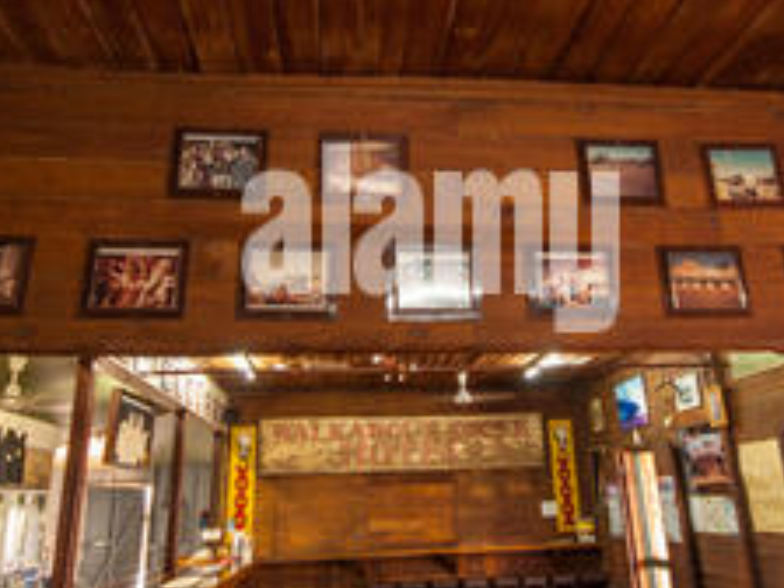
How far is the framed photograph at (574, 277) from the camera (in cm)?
213.7
